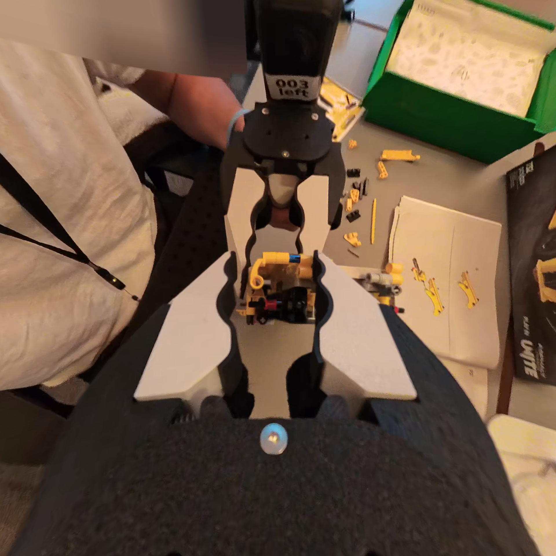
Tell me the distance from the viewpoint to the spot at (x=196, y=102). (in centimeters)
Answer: It's about 33.9 centimeters away.
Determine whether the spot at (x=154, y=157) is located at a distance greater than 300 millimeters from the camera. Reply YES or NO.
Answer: YES
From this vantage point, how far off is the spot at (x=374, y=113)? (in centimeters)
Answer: Close to 43.9 centimeters.
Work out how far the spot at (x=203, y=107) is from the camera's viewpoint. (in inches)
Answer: Maybe 13.2 inches.
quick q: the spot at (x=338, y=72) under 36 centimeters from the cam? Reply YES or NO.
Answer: NO
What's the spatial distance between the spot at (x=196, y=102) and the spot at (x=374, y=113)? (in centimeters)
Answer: roughly 32.2 centimeters
